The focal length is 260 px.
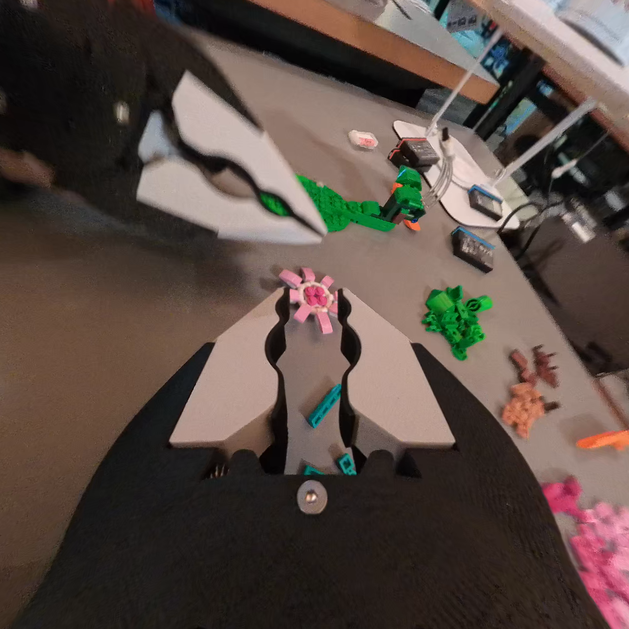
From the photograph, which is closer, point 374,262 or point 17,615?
point 17,615

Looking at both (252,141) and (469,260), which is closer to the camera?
(252,141)

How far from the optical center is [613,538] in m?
0.206

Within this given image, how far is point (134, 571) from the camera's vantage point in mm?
42

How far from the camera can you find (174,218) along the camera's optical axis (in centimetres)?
13.7

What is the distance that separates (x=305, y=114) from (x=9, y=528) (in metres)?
0.431

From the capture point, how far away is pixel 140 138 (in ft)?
0.423

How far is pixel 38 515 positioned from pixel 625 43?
0.572 metres

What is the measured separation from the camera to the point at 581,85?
0.973 feet

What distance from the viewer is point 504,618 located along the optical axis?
0.122 feet

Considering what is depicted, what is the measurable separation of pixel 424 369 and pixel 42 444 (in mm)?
166

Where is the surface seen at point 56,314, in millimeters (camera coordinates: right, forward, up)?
(-140, 143, 0)

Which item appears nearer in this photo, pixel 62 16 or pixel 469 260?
pixel 62 16

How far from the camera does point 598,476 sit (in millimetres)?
236

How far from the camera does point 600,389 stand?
30.1 centimetres

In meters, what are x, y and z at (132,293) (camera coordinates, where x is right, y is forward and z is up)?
(-0.112, 0.162, 0.013)

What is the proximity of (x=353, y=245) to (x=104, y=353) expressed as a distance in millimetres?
210

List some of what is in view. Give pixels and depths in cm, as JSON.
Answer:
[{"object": "pink flower", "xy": [311, 299], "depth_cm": 19.5}, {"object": "grey table", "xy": [136, 340], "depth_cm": 15.1}]
